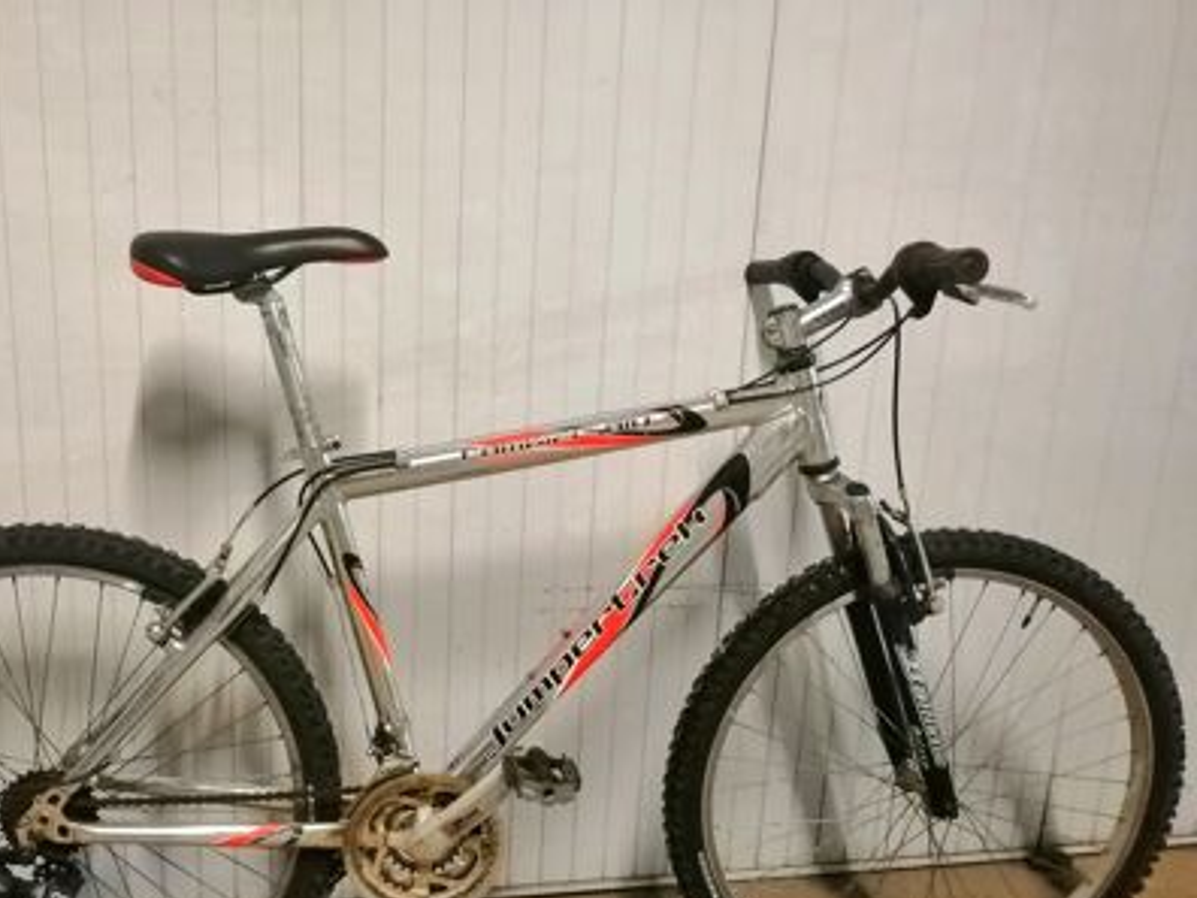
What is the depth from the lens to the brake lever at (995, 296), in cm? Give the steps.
Edge pixels: (956, 294), (1036, 301)
Physical size across the line of sight: about 7.6 cm
Apparent size = sqrt((1036 - 956)^2 + (301 - 294)^2) = 80 px
Focal length: about 1130 px
Distance = focal length * physical size / apparent size = 1130 * 7.6 / 80 = 107.3 cm
